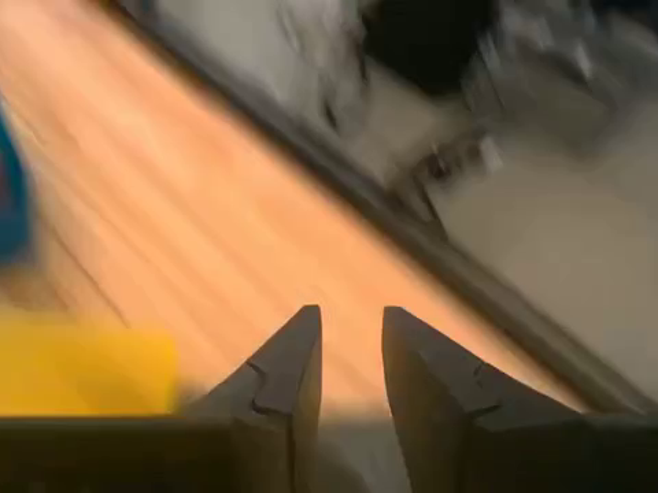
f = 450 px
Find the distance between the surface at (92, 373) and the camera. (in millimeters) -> 236
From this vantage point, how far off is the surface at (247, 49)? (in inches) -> 85
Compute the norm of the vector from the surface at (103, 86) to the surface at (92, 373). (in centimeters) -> 33
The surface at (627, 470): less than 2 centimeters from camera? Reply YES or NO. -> NO.
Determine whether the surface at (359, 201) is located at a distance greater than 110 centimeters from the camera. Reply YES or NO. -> NO.
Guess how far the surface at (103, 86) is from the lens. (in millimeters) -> 448
